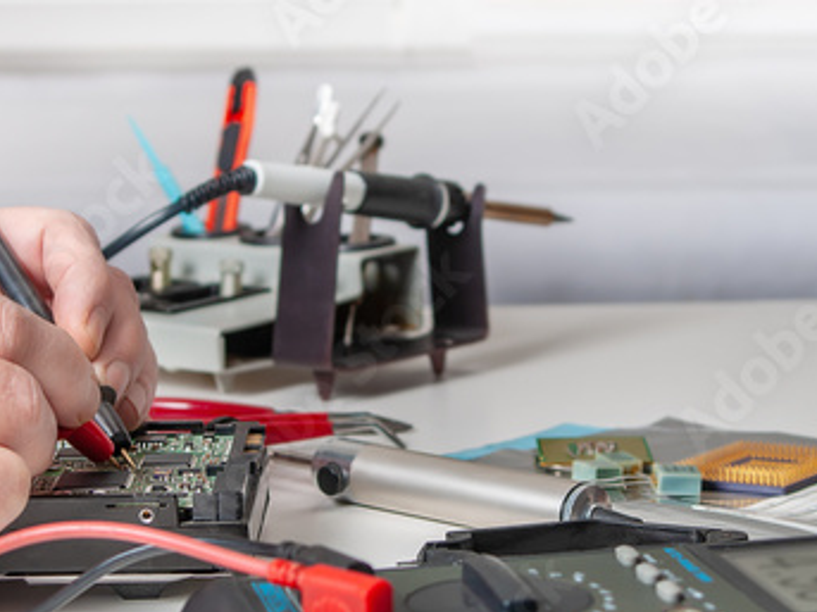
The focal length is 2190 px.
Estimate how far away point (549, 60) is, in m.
1.277
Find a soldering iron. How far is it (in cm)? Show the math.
Location: (356, 198)
Edge pixels: (103, 251), (565, 217)
Size in the image = sqrt((565 - 103)^2 + (251 - 217)^2) = 463 px
Physical size ≈ 21.1 cm
Depth = focal length * physical size / size in the image = 2190 * 21.1 / 463 = 99.8 cm
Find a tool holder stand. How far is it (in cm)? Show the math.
Location: (322, 313)
Edge pixels: (277, 308), (484, 282)
Size in the image = sqrt((484 - 277)^2 + (308 - 282)^2) = 209 px
Physical size ≈ 9.4 cm
Depth = focal length * physical size / size in the image = 2190 * 9.4 / 209 = 98.5 cm
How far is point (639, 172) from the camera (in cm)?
129.4
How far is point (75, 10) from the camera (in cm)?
127.9
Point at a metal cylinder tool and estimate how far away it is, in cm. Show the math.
Location: (448, 486)
Edge pixels: (313, 467), (608, 506)
Size in the image = sqrt((608 - 313)^2 + (506 - 467)^2) = 298 px
Physical size ≈ 10.4 cm
Depth = focal length * physical size / size in the image = 2190 * 10.4 / 298 = 76.4 cm
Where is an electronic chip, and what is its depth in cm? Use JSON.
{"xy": [768, 467], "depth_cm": 79.4}
